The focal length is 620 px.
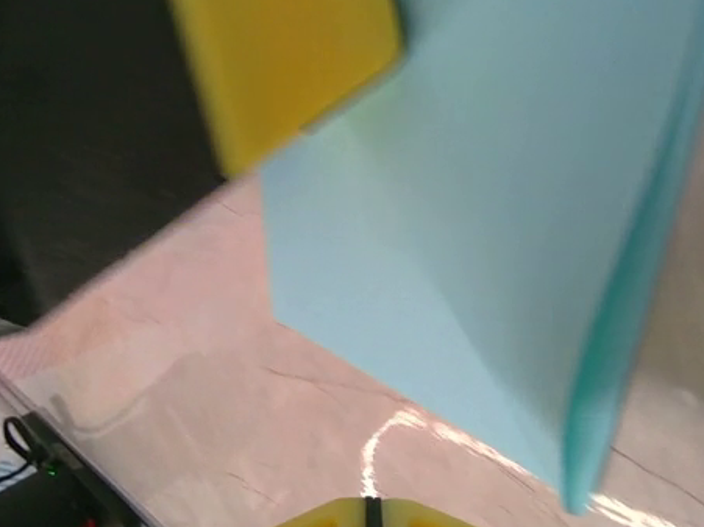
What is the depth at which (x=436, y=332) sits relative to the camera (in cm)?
12.7

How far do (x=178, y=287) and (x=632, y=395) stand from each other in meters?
0.155

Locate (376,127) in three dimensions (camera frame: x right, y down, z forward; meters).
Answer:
(0.005, -0.026, 0.119)

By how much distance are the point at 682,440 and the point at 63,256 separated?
98mm

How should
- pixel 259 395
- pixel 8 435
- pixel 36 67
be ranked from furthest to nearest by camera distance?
pixel 8 435 → pixel 259 395 → pixel 36 67

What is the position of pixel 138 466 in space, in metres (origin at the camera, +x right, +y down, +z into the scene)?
(-0.120, 0.114, 0.339)

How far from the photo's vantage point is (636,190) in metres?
0.087

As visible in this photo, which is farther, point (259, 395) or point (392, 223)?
point (259, 395)

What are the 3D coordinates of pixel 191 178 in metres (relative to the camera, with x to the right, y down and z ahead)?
(-0.022, -0.011, 0.085)

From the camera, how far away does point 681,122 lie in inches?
3.14

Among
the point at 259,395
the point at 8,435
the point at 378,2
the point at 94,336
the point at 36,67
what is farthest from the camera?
the point at 8,435

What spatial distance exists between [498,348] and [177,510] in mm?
259

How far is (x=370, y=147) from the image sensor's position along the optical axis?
0.401 feet

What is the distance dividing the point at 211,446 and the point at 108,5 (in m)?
0.200

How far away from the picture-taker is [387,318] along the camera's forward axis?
0.448 ft

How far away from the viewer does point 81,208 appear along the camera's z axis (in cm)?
8.5

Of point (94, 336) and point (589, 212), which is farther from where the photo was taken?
point (94, 336)

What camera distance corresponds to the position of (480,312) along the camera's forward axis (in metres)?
0.116

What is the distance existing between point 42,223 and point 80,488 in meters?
0.420

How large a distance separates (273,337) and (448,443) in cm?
6.3

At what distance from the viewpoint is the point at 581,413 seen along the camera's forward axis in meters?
0.107

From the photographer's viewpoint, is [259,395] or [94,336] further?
[94,336]

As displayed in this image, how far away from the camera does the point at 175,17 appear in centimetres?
7.9
